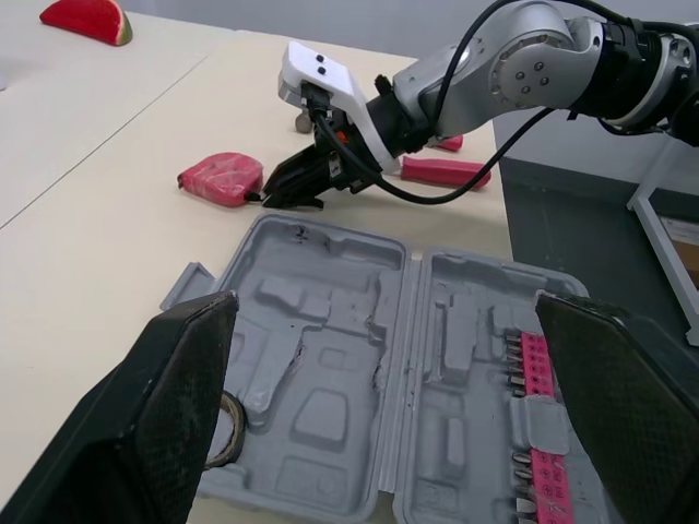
Distance of the surface at 522,400 from the lens? Roughly is fine.
Answer:
9 inches
Let me check the distance from the surface at 323,71 to the surface at 494,441. Roughly is fine.
Answer:
10 inches
Looking at this photo, what's the depth of the surface at 449,277? Roughly is fine.
Answer:
13 inches
For this image, determine the depth of the surface at 494,441. Roughly is fine.
Answer:
9 inches
Is it the case that the surface at 422,484 is closer to the camera than the surface at 383,326?
Answer:
Yes
depth from camera for the surface at 118,55
Roughly is fine.
Answer:
23 inches
Please report the distance between the lens and the surface at 323,71. Roughly is fine.
Answer:
11 inches
How far is it from the surface at 118,55 over to the surface at 449,277? Roughly is fine.
Answer:
22 inches
